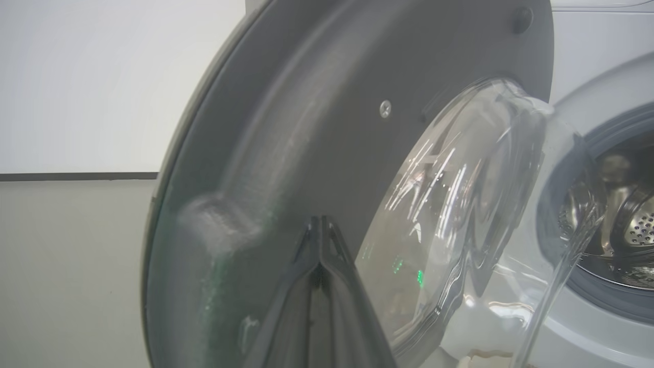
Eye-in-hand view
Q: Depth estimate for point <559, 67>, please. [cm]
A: 30.6 cm.
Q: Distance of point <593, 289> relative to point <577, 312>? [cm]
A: 4.8 cm.
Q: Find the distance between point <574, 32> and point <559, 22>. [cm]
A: 2.1 cm.
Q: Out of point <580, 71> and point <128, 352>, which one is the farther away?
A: Point <128, 352>.
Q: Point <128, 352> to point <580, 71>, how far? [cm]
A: 95.4 cm.
